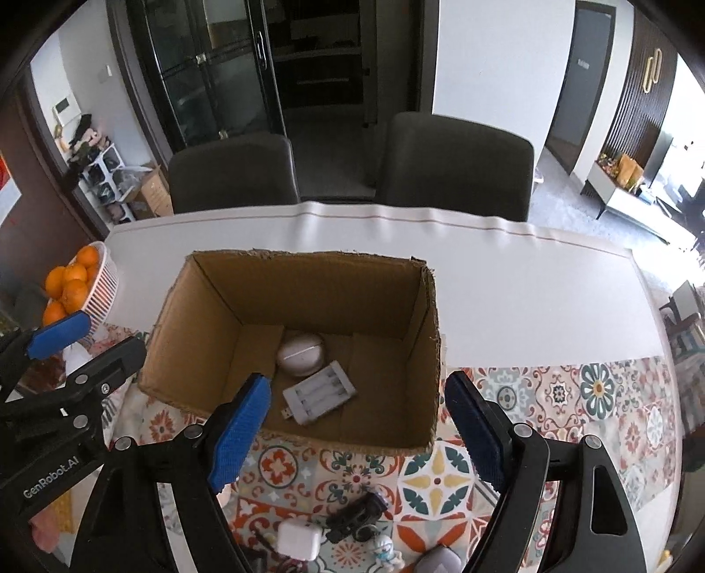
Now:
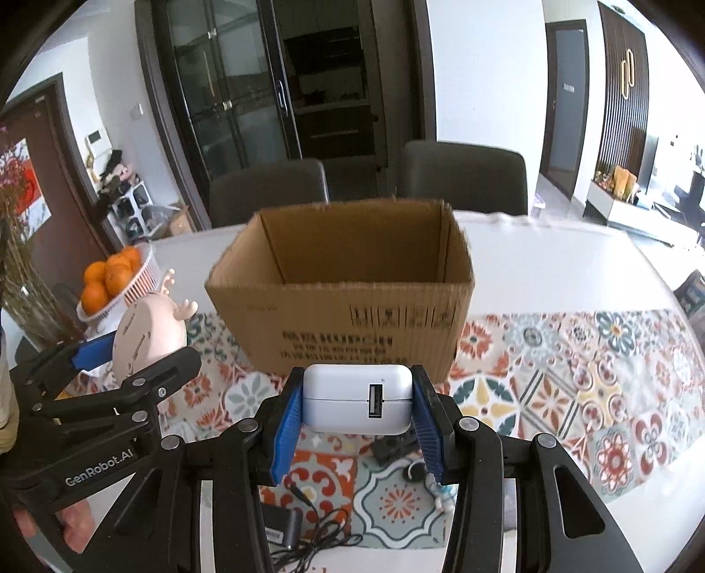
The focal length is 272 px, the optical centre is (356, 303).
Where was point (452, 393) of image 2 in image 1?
[406, 463]
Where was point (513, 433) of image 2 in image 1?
[462, 504]
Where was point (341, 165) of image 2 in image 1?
[327, 114]
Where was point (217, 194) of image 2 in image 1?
[175, 174]
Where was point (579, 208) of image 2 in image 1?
[577, 185]
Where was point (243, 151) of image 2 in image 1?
[217, 106]
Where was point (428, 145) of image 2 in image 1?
[421, 118]
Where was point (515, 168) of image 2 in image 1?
[521, 155]
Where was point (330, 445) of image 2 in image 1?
[287, 501]
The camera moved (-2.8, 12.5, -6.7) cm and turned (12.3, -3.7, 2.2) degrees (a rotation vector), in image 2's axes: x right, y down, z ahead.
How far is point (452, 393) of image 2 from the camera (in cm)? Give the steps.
Same point in image 1: (406, 463)
Lens distortion: too large to triangulate
Depth ~ 28.4 cm
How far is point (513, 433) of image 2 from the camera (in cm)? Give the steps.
Same point in image 1: (462, 504)
Lens distortion: too large to triangulate
Depth ~ 23.6 cm
